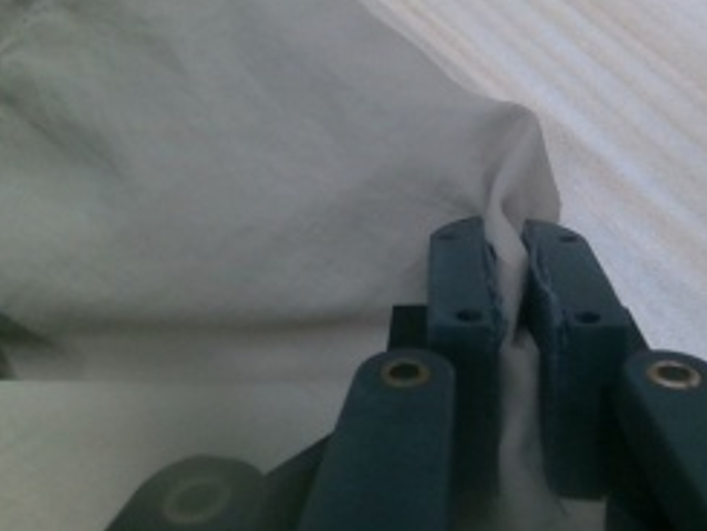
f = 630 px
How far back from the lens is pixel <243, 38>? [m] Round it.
0.13m
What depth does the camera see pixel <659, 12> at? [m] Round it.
0.13m
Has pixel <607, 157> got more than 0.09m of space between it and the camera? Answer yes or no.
yes
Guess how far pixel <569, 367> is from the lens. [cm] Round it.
7cm
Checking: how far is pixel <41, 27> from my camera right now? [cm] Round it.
14cm
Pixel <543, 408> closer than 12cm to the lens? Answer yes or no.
yes
